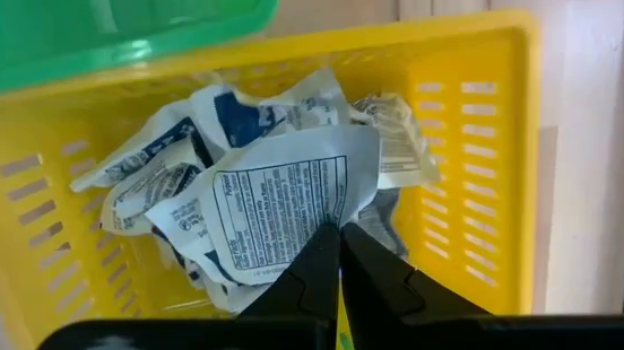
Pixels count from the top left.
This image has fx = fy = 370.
closer to camera: pixel (572, 192) or pixel (227, 120)?

pixel (227, 120)

Pixel (45, 84) to the yellow bin at pixel (483, 149), how far, in mm? Just the number.

126

Range to the white packet at pixel (279, 210), in mm? Just the number.

112

Say how far the white packet at pixel (279, 210) is from pixel (227, 120). (in mm) Just the number.

33

How far into the scene is pixel (348, 72), counting from the camera, in mm? Just the number.

144

How much farther off is the yellow bin at pixel (483, 149) than pixel (45, 84), in mm? Just the number.

45

Tell me the distance from the camera to pixel (599, 238). (in mm) Just the number.

201

Tell me if pixel (17, 298) is nearer to the camera than 140 mm. Return a boolean.

True

